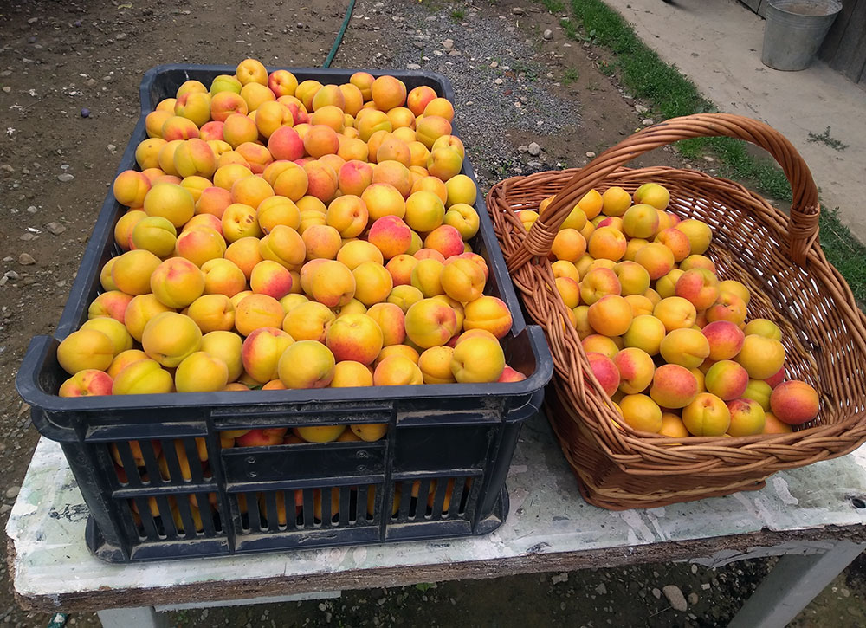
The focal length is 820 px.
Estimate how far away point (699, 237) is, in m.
1.002
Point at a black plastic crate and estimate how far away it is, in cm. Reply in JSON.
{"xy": [268, 481], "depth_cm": 67.1}
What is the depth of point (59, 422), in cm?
59.6
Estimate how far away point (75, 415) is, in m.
0.589
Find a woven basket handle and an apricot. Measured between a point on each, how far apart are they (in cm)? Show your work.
Woven basket handle: at (674, 134), depth ≈ 74.6 cm
Apricot: at (143, 379), depth ≈ 65.0 cm
Gap across the image ≈ 49.5 cm
Depth gap = 74.6 - 65.0 = 9.6 cm
Distance = sqrt(gap across the image^2 + depth gap^2) = sqrt(49.5^2 + 9.6^2) = 50.4 cm
